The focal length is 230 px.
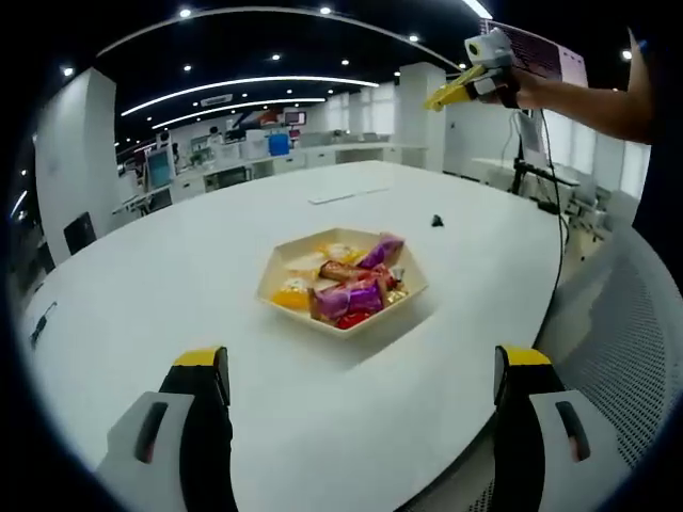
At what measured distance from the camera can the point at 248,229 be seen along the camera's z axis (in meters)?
0.480

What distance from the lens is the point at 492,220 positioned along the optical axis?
0.513 metres

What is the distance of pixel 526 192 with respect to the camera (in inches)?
47.27

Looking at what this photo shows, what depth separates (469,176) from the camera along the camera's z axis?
173.27 inches

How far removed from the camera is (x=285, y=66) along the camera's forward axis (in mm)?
3615

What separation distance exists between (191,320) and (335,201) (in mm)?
495

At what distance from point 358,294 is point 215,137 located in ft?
20.093

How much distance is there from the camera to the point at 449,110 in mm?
4127

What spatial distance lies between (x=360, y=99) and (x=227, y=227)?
21.351 feet

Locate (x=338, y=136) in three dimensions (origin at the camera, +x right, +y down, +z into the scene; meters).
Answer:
(-0.367, -2.554, 4.384)

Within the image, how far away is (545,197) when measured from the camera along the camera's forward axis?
3.325ft

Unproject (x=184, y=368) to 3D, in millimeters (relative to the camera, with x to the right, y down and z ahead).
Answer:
(-73, 49, 66)

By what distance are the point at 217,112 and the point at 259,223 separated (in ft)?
24.377

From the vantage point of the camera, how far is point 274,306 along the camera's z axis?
230 mm

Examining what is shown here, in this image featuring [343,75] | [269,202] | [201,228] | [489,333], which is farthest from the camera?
[343,75]

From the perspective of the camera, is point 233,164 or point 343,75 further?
point 343,75

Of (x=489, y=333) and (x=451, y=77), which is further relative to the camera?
(x=451, y=77)

